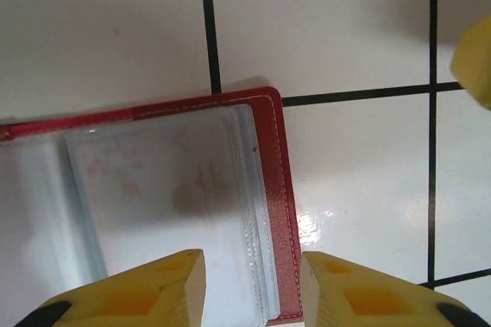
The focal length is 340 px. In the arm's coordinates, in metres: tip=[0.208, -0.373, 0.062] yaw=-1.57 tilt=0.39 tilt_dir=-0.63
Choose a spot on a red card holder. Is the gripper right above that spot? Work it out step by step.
Red card holder: pixel (284, 193)
Spot straight below the gripper: (225, 210)
Offset right in the image ≈ 0.025 m
Offset up in the image ≈ 0.005 m
Image right, in the arm's axes = (cos(yaw), sin(yaw)) = (cos(-1.57), sin(-1.57)) = (0.001, -1.000)
Image up, in the arm's axes = (-sin(yaw), cos(yaw)) = (1.000, 0.001)
Move = offset right × image right + offset up × image up = 0.025 × (0.001, -1.000) + 0.005 × (1.000, 0.001) = (0.005, -0.025) m
Target = tip + move = (0.208, -0.373) + (0.005, -0.025) = (0.213, -0.398) m
Distance to move = √(0.005² + (-0.025)²) = 0.025 m
Lined up (within 0.02 m)? 0.025 ≥ 0.02, so no
